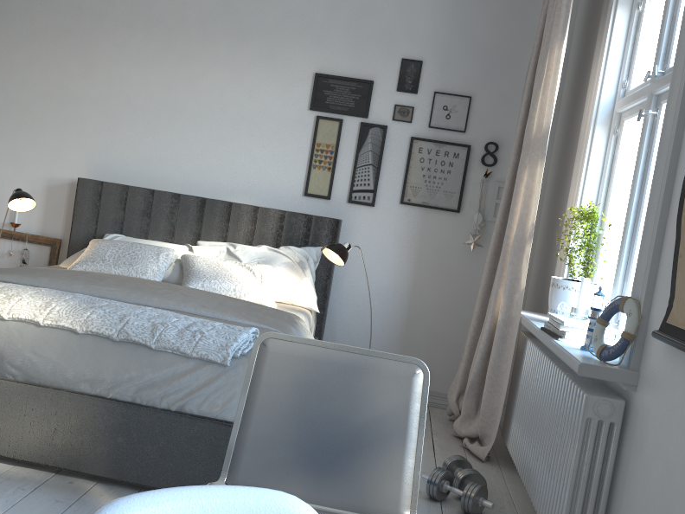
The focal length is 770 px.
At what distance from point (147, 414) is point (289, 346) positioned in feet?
3.55

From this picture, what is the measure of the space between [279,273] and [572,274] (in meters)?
1.62

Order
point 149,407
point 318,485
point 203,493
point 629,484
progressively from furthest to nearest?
point 149,407, point 629,484, point 318,485, point 203,493

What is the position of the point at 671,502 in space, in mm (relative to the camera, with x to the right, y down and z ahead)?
(859, 641, 2055)

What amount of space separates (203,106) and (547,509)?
320 cm

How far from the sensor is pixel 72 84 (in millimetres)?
4878

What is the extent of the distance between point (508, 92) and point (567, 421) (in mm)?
2532

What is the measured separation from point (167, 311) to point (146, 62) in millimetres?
2406

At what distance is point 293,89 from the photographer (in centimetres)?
476

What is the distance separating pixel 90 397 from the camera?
8.81 ft

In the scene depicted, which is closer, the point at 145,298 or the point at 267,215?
the point at 145,298

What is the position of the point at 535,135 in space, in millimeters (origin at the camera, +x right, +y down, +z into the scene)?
(926, -584, 3725)

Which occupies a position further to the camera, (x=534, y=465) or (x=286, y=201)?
(x=286, y=201)

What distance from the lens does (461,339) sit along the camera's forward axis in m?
4.76

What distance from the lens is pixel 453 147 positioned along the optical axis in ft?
15.4

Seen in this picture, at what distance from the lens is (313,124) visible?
4765 mm

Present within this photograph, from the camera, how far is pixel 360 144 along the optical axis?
473cm

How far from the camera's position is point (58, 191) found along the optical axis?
16.1 ft

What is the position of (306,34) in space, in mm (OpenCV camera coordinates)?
(-223, -1383, 4742)

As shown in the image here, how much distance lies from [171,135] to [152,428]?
2.61 m

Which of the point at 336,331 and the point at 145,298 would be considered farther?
the point at 336,331

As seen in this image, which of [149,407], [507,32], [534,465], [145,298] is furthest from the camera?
[507,32]

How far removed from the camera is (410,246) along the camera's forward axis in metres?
4.76
